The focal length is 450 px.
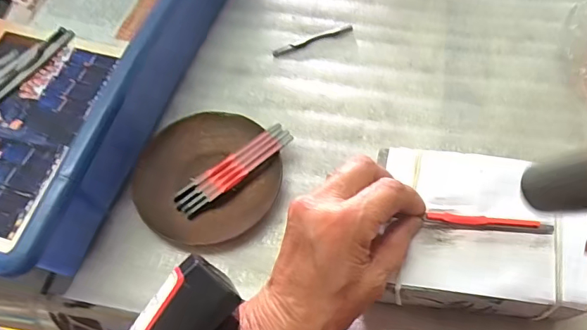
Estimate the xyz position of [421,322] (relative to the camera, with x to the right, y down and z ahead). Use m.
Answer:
(0.095, 0.116, 0.311)

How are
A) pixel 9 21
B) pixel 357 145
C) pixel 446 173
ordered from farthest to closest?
pixel 9 21 > pixel 357 145 > pixel 446 173

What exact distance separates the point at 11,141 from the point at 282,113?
0.237 m

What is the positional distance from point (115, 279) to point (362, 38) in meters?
0.302

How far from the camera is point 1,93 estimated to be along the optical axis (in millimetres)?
451

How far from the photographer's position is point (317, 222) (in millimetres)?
229

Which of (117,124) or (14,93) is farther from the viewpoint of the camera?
(14,93)

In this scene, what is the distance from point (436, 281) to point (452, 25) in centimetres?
27.2

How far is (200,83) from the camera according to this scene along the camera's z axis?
17.04 inches

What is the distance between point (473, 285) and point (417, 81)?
0.207 metres

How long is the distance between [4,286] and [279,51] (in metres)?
0.293

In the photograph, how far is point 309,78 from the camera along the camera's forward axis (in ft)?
1.374

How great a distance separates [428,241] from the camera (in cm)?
27.6

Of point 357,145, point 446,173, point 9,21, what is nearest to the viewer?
point 446,173

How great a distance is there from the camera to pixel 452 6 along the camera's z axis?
43.8 cm

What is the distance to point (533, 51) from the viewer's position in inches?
15.78

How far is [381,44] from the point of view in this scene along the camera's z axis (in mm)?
431

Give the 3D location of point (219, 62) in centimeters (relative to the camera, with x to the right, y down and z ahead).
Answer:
(-6.5, -9.4, 43.9)

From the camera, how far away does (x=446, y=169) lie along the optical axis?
29.8 cm

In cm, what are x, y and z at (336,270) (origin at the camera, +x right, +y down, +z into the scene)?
(2.3, 5.5, 22.7)

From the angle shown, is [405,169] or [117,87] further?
[117,87]

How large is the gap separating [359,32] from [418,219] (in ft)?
0.761

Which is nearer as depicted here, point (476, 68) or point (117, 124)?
point (117, 124)
